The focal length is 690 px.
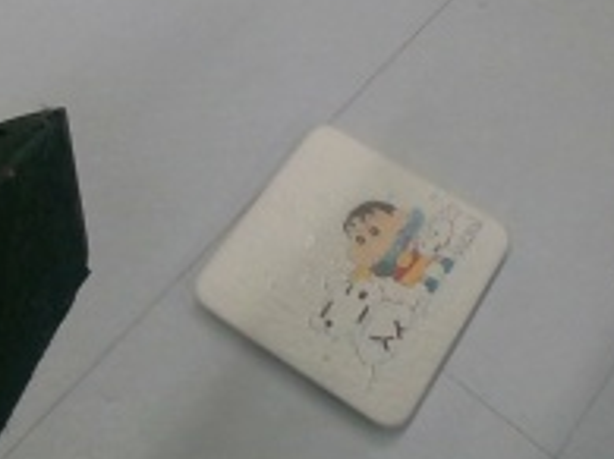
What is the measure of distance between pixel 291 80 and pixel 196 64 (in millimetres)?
27

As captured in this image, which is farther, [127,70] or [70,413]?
[127,70]

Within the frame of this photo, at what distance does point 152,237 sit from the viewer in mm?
172

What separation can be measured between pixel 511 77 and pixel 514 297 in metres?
0.065

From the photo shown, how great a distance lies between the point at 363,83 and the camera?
0.189 metres

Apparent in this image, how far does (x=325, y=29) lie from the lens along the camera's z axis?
7.75 inches

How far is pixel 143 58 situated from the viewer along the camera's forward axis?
193 mm

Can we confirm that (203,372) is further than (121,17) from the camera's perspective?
No

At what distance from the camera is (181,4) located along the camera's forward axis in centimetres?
20.1

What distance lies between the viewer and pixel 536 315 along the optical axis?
0.535 ft

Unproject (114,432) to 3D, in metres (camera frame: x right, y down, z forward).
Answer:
(-0.043, 0.045, 0.153)

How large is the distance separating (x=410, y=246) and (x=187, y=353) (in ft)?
0.191

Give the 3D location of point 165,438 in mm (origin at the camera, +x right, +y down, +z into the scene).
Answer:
(-31, 46, 153)

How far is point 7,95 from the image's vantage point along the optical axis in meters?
0.189

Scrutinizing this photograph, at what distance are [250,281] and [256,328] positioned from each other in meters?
0.011

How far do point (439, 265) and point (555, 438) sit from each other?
0.046m

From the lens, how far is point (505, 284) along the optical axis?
16.6 cm

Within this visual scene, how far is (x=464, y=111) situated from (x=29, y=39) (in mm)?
125

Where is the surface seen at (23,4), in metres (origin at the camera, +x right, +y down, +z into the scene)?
(-0.084, -0.067, 0.201)

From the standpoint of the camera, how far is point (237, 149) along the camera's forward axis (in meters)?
0.182

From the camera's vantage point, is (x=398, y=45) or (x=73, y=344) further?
(x=398, y=45)
